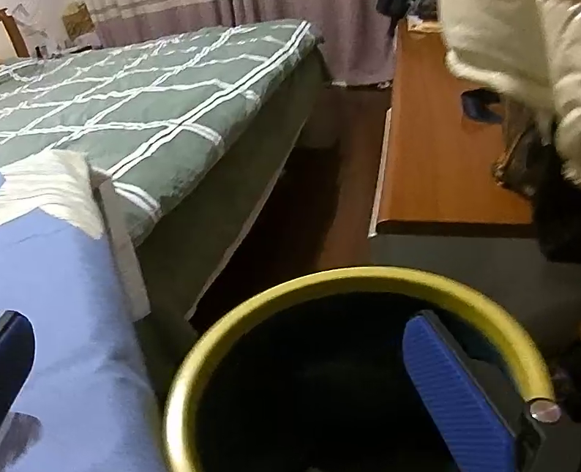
I'd like to know which is nearer the camera: the yellow-rimmed dark bin seen at (361,416) or the wooden desk seen at (435,152). yellow-rimmed dark bin
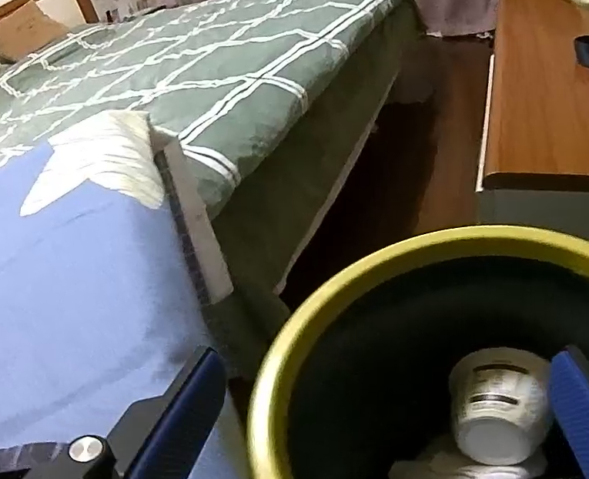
I'd like to know which is nearer the camera: the green quilt seen at (175,65) or the wooden desk seen at (553,95). wooden desk
